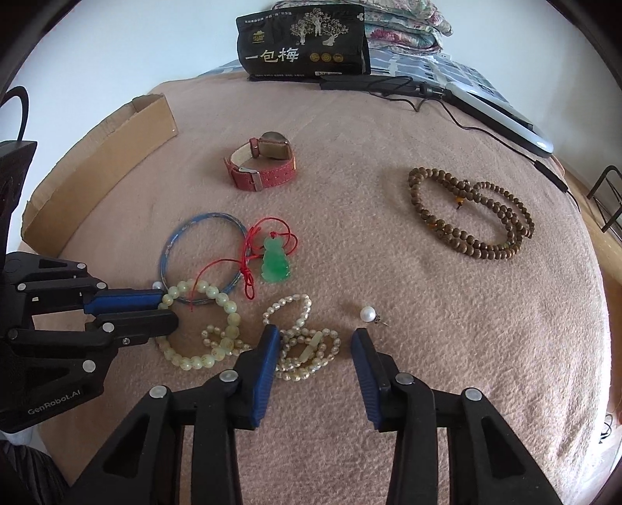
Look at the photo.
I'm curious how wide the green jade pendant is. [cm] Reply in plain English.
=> The width across the green jade pendant works out to 1.5 centimeters.
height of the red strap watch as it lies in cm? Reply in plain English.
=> The red strap watch stands 1.8 centimeters high.
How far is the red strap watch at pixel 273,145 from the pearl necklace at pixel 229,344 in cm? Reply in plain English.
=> The estimated distance from the pearl necklace at pixel 229,344 to the red strap watch at pixel 273,145 is 16.2 centimeters.
